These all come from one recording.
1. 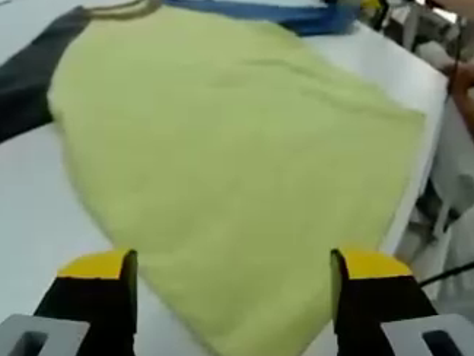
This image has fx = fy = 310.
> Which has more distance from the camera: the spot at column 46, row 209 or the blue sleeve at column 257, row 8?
blue sleeve at column 257, row 8
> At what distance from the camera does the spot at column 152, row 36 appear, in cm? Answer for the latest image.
31.7
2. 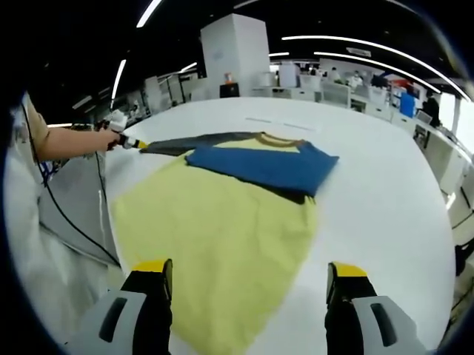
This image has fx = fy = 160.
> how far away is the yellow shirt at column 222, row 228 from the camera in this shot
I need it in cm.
19.1
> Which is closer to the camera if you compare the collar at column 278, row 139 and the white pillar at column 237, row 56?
collar
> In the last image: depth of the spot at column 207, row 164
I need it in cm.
31.8
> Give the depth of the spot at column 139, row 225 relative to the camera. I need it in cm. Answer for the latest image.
21.0
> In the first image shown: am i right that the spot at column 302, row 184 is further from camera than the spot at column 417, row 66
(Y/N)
N
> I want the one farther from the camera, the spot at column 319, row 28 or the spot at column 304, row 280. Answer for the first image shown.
spot at column 319, row 28
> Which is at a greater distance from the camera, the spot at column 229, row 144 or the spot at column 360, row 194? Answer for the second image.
spot at column 229, row 144
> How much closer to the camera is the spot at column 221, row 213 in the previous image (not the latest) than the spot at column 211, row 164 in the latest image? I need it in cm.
11.7
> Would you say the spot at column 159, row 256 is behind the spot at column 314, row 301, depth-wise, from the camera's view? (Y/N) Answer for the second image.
Y
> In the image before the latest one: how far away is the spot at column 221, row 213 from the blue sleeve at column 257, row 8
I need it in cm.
38.8
